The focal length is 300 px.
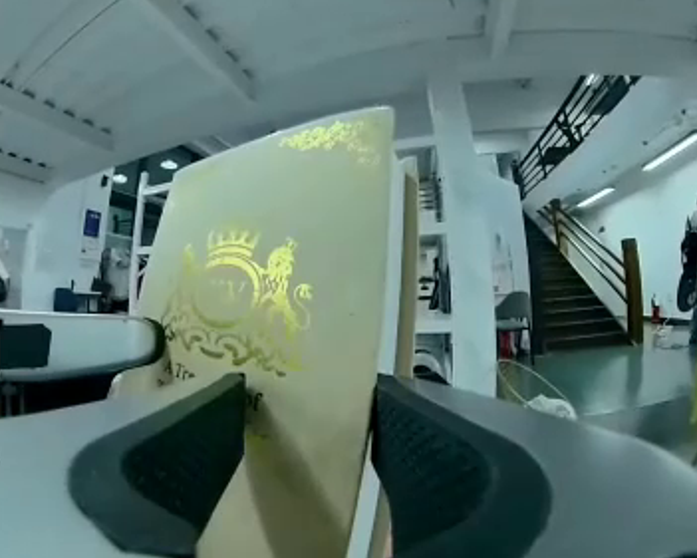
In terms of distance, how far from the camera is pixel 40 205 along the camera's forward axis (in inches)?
125.13

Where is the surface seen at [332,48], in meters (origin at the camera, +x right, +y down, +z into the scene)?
(-0.084, -1.723, 1.863)

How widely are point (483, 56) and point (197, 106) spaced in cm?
255.2

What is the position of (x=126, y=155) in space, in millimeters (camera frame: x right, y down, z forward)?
(-2588, -1387, 2749)

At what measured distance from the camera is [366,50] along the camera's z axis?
6.246 feet

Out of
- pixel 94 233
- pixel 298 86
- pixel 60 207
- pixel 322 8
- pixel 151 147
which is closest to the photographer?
pixel 322 8

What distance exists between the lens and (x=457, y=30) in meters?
1.69

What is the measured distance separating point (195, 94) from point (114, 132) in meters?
1.35

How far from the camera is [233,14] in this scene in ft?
4.68

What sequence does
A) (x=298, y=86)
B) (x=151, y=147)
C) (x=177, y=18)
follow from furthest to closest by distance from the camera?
1. (x=151, y=147)
2. (x=298, y=86)
3. (x=177, y=18)

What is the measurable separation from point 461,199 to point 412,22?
130.3 cm

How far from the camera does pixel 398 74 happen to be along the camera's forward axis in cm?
194.4

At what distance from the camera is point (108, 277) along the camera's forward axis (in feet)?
14.64

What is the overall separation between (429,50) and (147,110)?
268.3 centimetres

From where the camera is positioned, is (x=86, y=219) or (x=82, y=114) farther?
(x=86, y=219)

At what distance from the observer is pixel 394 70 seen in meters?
1.94

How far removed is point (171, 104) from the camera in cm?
228.1

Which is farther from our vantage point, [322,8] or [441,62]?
[441,62]

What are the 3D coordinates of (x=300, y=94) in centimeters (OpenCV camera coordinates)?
(-36.8, -150.6, 214.5)

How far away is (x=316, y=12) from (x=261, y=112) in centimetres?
99.1

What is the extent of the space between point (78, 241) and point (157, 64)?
3883mm

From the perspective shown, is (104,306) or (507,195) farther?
(104,306)

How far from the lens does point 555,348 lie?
335.4 cm
